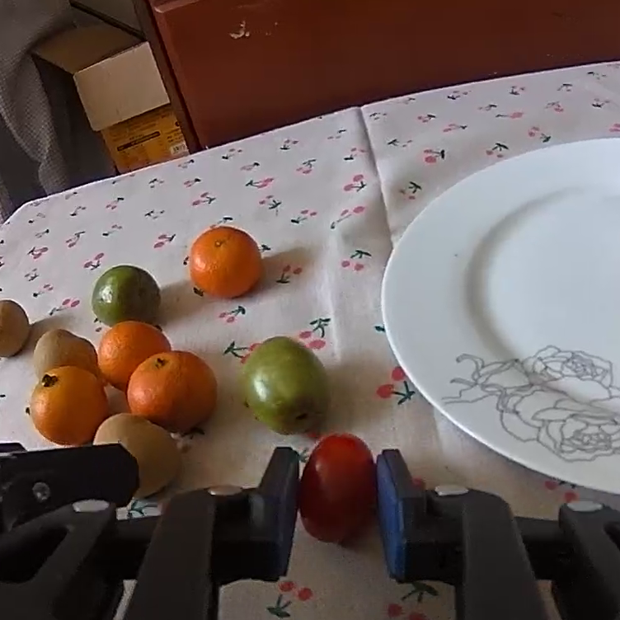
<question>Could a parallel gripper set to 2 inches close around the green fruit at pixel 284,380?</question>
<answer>yes</answer>
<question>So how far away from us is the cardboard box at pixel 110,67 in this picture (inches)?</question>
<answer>21.8 inches</answer>
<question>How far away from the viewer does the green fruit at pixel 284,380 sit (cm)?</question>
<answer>19.1 centimeters</answer>
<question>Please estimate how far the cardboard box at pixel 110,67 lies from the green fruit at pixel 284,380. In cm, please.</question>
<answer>50.1 centimeters</answer>
